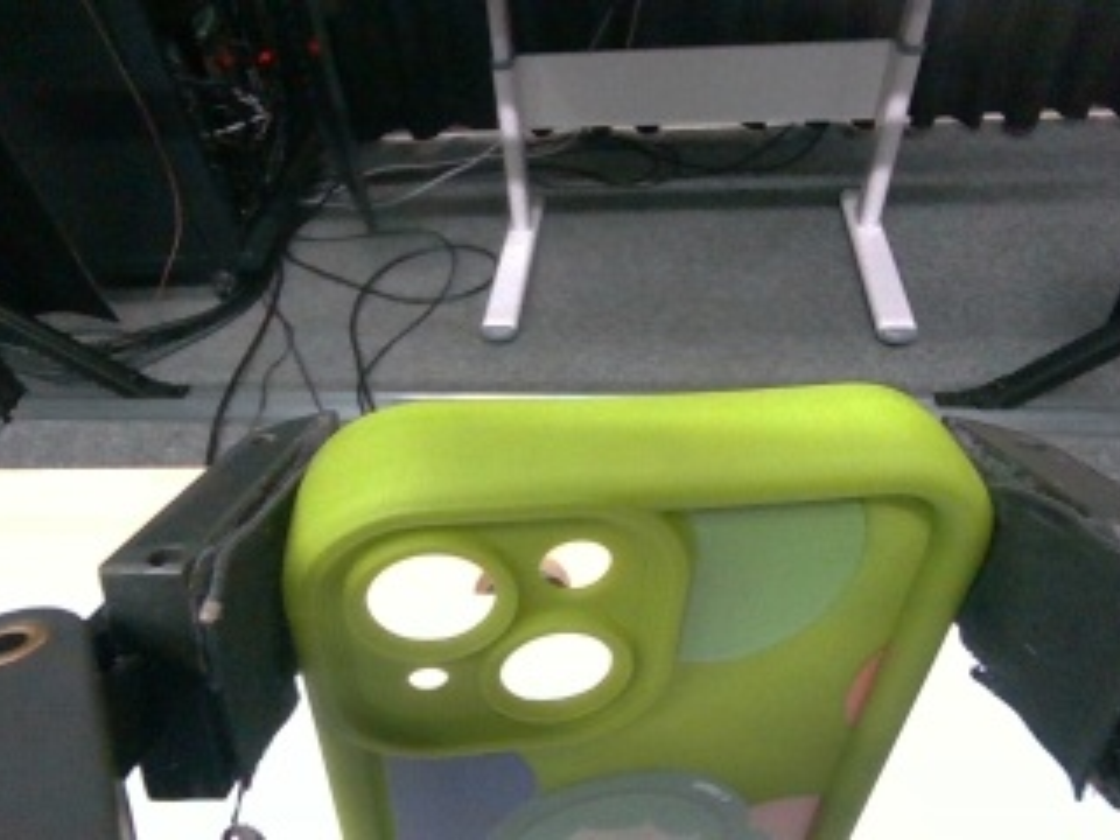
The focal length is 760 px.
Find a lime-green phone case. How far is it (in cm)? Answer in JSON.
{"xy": [624, 589], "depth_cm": 7.7}
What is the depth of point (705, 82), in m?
1.491
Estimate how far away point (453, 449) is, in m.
0.073
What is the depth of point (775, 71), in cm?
147.4
